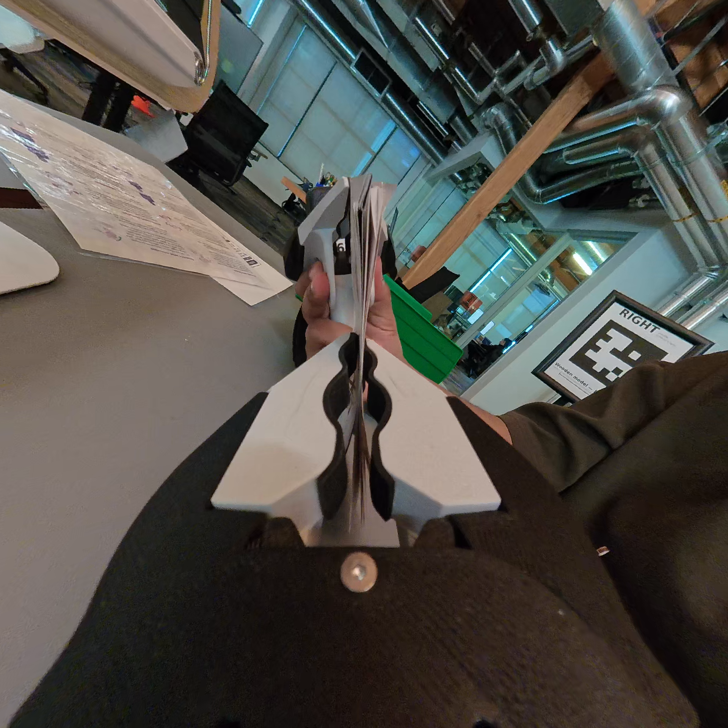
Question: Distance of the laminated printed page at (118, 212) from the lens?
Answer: 11 inches

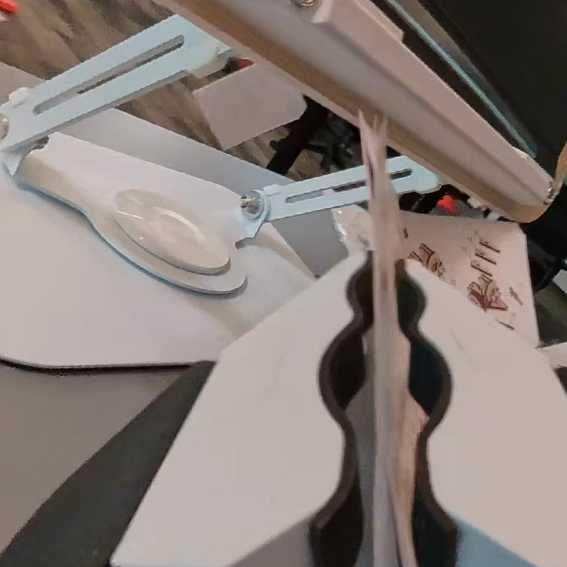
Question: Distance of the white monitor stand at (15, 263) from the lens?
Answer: 9 inches

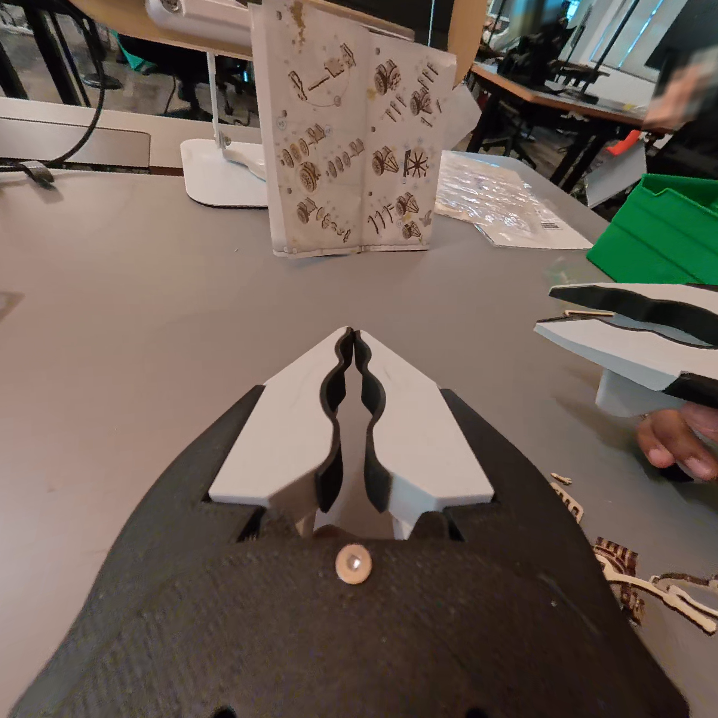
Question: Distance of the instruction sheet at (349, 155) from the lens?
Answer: 10 inches

